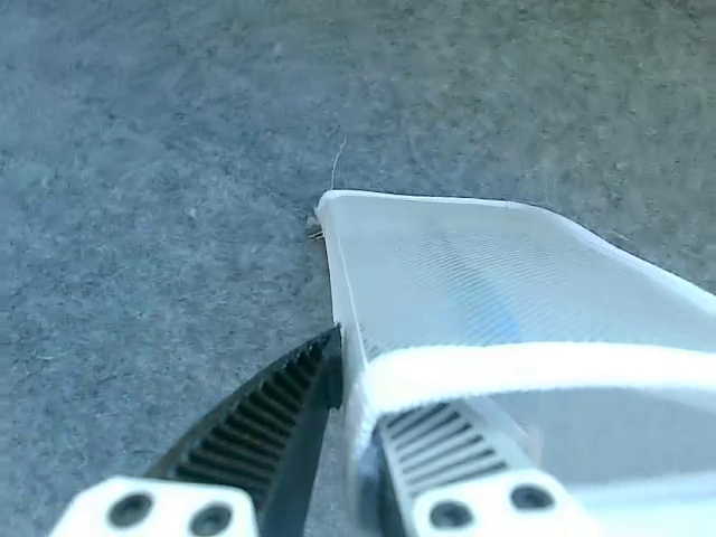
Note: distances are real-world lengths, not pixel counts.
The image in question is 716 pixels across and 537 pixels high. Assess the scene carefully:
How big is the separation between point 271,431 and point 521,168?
24.8 centimetres

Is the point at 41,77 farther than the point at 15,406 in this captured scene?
Yes

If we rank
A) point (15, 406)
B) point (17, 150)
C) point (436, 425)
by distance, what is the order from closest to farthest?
point (436, 425) → point (15, 406) → point (17, 150)

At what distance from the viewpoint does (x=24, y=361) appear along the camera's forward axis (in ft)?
0.897

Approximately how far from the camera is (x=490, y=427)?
9.7 centimetres

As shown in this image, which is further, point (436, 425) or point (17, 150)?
point (17, 150)

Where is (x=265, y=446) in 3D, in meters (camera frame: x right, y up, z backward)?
(-0.017, -0.033, -0.093)

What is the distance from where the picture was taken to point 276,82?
0.994 feet

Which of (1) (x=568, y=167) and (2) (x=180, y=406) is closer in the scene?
(2) (x=180, y=406)

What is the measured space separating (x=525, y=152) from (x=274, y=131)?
0.487 feet

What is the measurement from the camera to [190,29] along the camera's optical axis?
0.308 meters

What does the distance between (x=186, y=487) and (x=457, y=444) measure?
0.047 metres

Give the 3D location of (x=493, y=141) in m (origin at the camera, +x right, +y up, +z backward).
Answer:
(0.081, 0.076, -0.300)

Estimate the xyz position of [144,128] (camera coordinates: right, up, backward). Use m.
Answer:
(-0.124, 0.083, -0.297)

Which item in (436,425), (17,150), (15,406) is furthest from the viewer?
(17,150)

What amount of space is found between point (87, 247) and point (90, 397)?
0.082 meters

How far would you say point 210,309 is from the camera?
0.919 feet

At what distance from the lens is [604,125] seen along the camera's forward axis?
30.3cm

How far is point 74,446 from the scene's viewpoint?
26.7 cm

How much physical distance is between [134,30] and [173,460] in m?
0.301

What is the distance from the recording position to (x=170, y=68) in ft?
0.995

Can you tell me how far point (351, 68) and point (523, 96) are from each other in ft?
0.343

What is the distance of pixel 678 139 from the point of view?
30.3 cm
